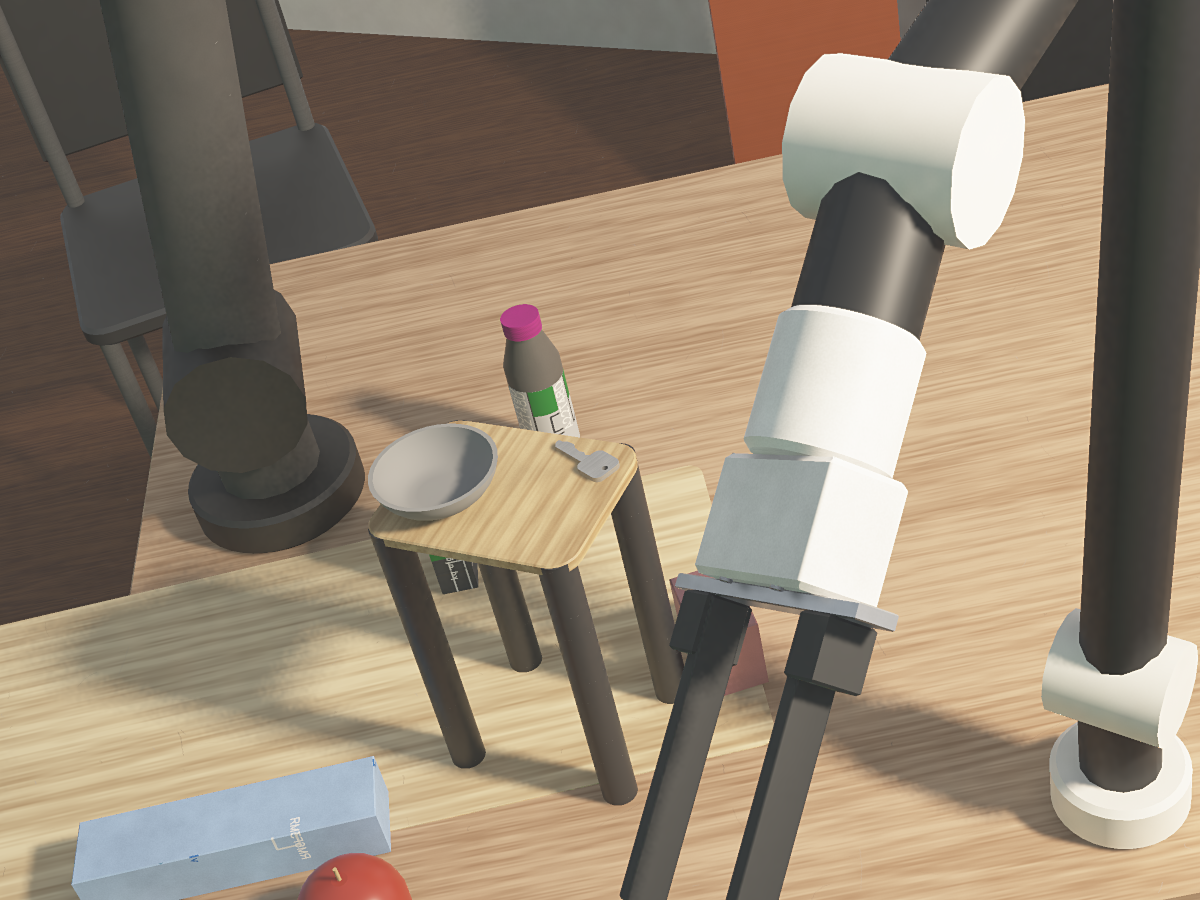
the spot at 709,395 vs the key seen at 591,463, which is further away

spot at 709,395

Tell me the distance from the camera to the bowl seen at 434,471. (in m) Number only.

1.098

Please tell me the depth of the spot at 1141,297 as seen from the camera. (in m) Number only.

0.860

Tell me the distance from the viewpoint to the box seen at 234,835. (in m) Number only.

1.141

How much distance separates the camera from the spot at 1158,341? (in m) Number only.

0.871

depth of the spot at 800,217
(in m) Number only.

1.637

